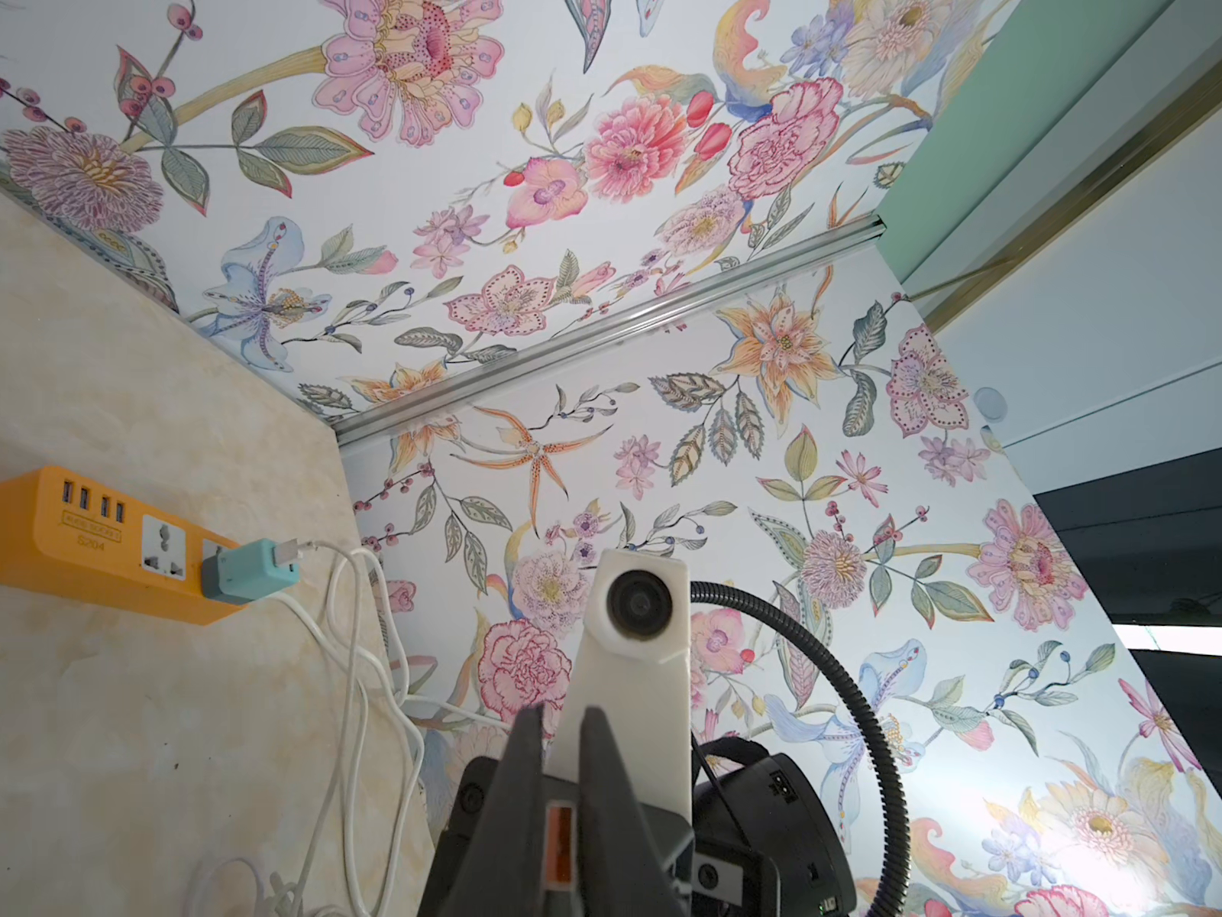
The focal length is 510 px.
Question: Does the teal adapter fit in 8.1 centimeters of space side to side?
Answer: yes

Question: From the camera's point of view, is the orange power strip or the teal adapter farther away?
Answer: the teal adapter

